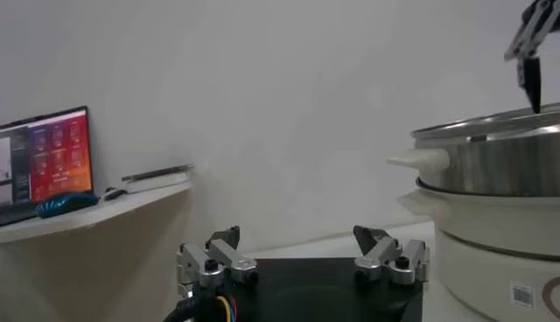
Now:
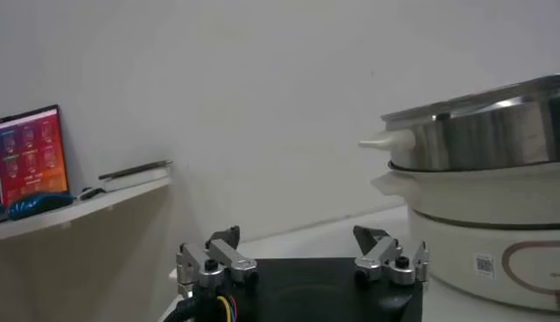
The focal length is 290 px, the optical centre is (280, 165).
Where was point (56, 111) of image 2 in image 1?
[85, 112]
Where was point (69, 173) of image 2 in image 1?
[94, 173]
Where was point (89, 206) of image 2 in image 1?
[113, 208]
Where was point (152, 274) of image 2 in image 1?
[168, 276]
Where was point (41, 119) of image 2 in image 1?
[70, 119]
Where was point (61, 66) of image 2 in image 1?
[92, 69]
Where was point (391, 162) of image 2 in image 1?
[419, 179]
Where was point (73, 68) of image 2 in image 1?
[102, 71]
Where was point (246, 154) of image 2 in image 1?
[266, 162]
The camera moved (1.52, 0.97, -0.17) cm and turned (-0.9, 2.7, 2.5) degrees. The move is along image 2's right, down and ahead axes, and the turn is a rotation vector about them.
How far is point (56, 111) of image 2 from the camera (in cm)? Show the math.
In image 1: (85, 112)
Lens distortion: small
Corrected for the turn = (85, 112) rotated by (0.9, -2.7, -2.5) degrees = (62, 115)
Shift in x = 62 - 56 = 6 px, too small to triangulate
Depth by eye ≈ 71.5 cm
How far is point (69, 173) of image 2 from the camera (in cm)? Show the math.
In image 1: (94, 173)
Lens distortion: small
Corrected for the turn = (94, 173) rotated by (0.9, -2.7, -2.5) degrees = (75, 177)
Shift in x = 75 - 69 = 6 px, too small to triangulate
Depth by eye ≈ 72.6 cm
